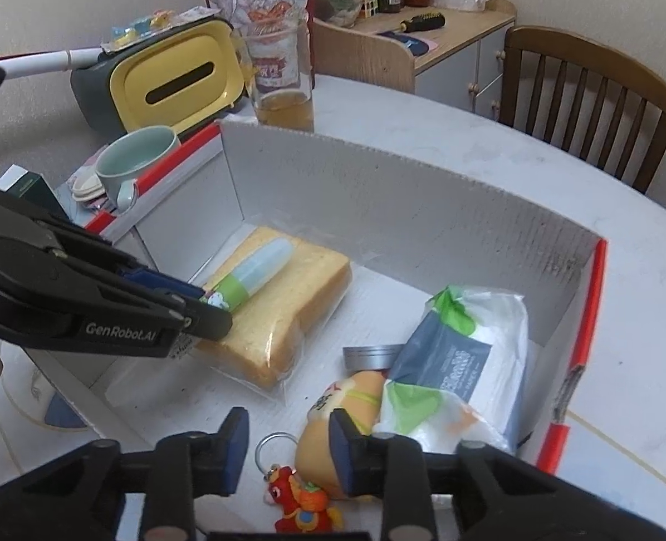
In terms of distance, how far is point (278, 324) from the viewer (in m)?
0.24

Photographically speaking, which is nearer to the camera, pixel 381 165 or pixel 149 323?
pixel 149 323

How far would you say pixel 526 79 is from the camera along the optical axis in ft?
2.95

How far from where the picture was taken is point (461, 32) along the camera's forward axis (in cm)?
68.6

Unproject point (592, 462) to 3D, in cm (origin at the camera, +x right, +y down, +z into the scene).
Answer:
(17.5, 11.7, 21.2)

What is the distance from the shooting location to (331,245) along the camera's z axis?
334 mm

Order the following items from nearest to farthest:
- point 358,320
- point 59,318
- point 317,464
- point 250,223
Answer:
point 59,318, point 317,464, point 358,320, point 250,223

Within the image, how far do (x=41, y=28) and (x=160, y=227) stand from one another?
42.7cm

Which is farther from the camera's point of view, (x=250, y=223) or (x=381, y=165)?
(x=250, y=223)

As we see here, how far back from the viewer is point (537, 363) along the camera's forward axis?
25.6 centimetres

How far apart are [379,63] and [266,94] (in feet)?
0.81

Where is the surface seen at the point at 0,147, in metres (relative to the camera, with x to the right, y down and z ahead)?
(-0.451, -0.192, 0.421)

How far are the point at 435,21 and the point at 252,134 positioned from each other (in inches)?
23.49

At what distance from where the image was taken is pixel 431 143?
0.45 meters

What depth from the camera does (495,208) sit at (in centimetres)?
22.7

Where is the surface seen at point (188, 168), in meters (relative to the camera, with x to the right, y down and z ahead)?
(-0.104, -0.078, 0.287)

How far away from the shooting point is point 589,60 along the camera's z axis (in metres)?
0.74

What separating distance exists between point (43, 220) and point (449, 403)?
21.4cm

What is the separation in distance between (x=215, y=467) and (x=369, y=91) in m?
0.56

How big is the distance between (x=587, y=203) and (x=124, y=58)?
513mm

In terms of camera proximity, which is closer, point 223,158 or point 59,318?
point 59,318

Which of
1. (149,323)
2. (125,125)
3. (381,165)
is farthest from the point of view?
(125,125)

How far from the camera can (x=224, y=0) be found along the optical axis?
48.6 cm
